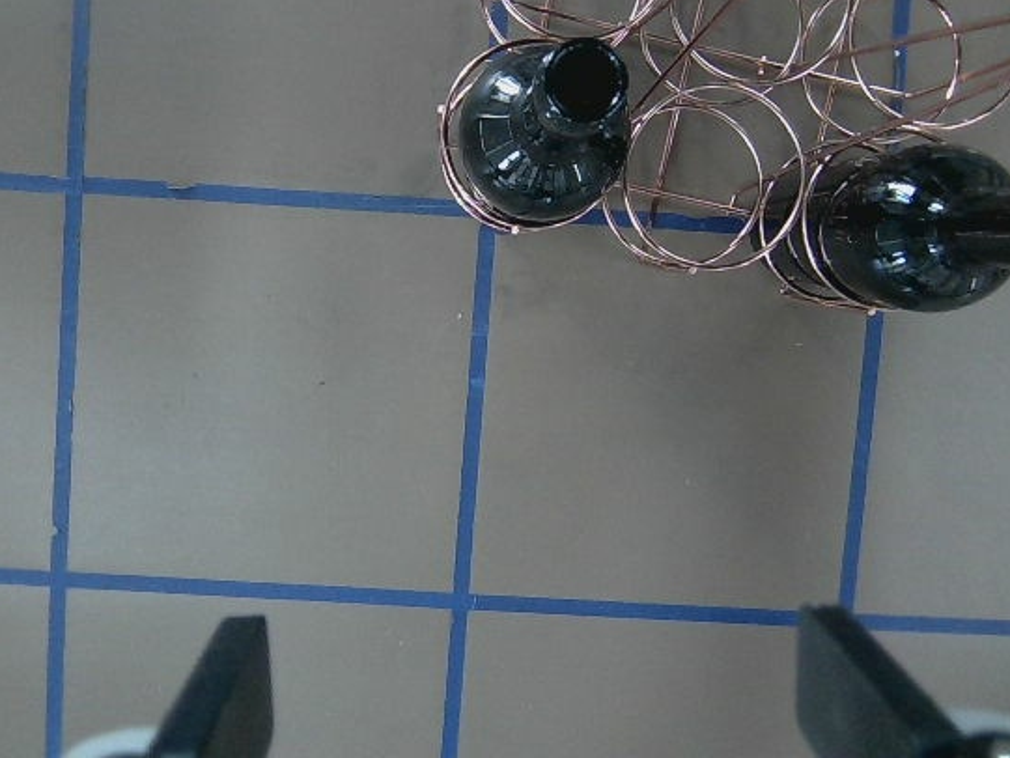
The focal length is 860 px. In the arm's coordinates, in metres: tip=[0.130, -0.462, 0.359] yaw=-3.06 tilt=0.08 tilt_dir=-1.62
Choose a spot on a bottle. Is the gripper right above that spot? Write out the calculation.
Bottle: at (544, 114)
Going straight down, the gripper lands at: (479, 398)
Error right in the image ≈ 0.016 m
Error up in the image ≈ 0.117 m
Image right, in the arm's axes = (cos(yaw), sin(yaw)) = (cos(-3.06), sin(-3.06)) = (-0.997, -0.082)
Image up, in the arm's axes = (-sin(yaw), cos(yaw)) = (0.082, -0.997)
Move = error right * image right + error up * image up = 0.016 * (-0.997, -0.082) + 0.117 * (0.082, -0.997) = (-0.006, -0.118) m
New position = tip + move = (0.130, -0.462) + (-0.006, -0.118) = (0.124, -0.580) m
Length of the move = sqrt((-0.006)^2 + (-0.118)^2) = 0.118 m
Lined up (within 0.02 m)? 0.118 >= 0.02, so no
